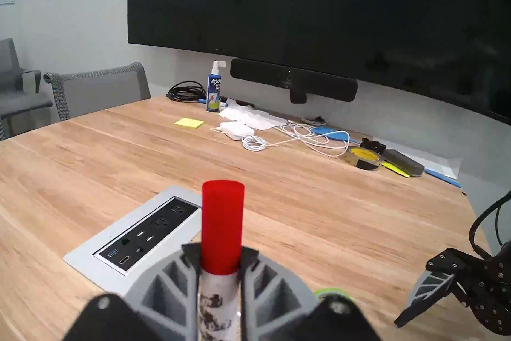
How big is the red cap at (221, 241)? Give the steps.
Physical size ≈ 3.8 cm
Opposite edges: (221, 275), (223, 180)
Apparent size = √((223 − 221)² + (275 − 180)²) = 95 px
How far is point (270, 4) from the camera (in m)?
0.868
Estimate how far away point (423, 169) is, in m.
0.705
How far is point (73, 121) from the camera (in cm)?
79.5
